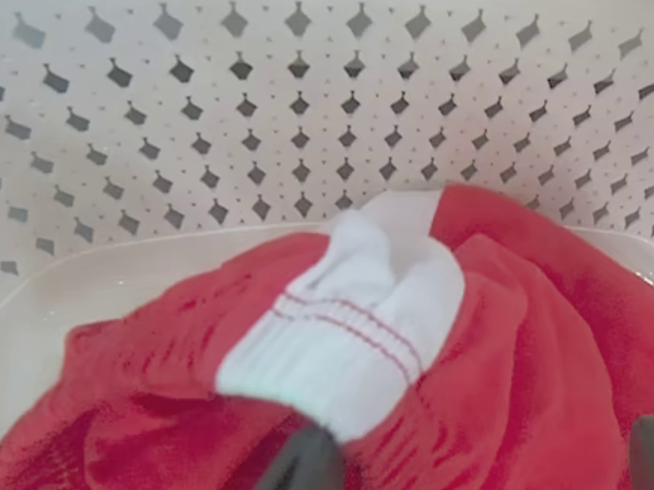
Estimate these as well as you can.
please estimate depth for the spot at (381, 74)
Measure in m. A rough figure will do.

0.17 metres

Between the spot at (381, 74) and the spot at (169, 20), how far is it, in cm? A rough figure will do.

4 centimetres

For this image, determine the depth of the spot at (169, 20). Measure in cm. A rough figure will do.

16 centimetres

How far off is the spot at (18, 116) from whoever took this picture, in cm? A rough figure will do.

17 centimetres

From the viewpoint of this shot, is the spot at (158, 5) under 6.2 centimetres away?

no

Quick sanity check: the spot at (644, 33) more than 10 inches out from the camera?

no

